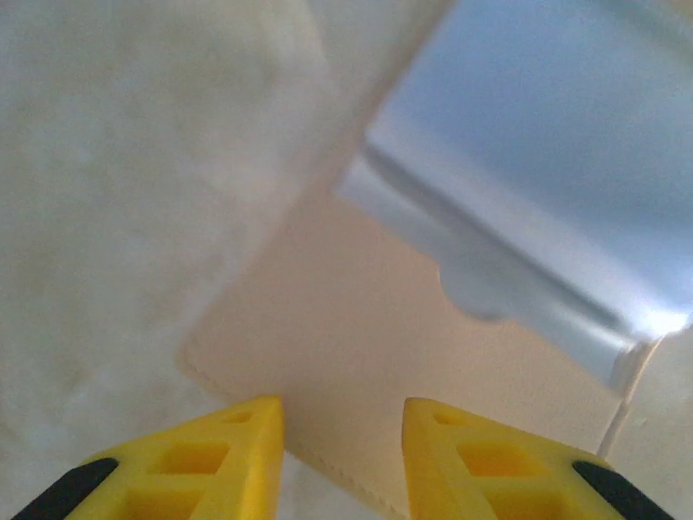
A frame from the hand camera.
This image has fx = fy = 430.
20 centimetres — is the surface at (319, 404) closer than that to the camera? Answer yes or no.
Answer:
Yes.
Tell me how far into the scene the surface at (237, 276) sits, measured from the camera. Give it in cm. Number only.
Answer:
13
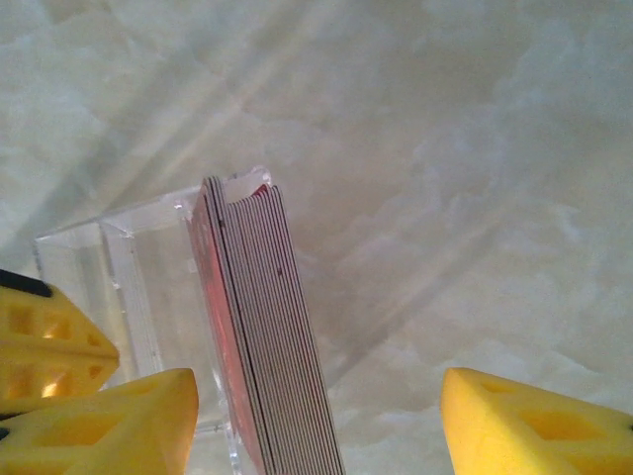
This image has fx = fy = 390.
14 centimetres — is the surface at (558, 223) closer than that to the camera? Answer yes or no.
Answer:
No.
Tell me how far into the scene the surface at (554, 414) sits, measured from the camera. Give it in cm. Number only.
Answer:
7
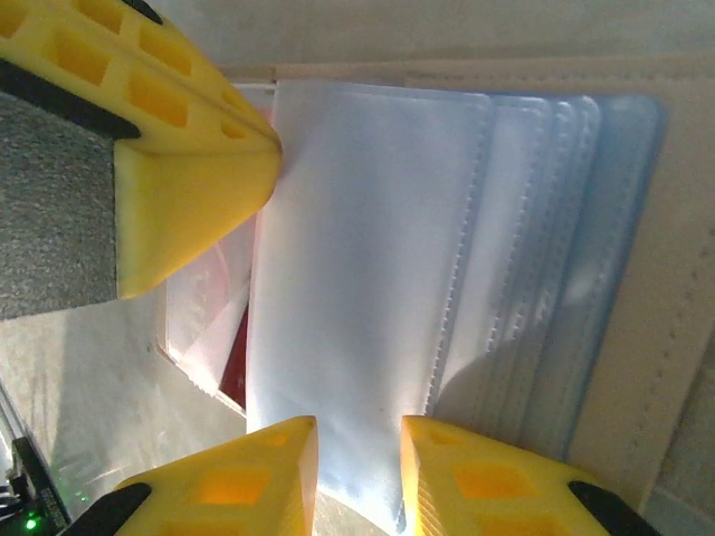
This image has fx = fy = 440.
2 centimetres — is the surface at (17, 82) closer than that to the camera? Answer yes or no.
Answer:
No.
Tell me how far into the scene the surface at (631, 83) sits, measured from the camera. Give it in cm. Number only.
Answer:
7
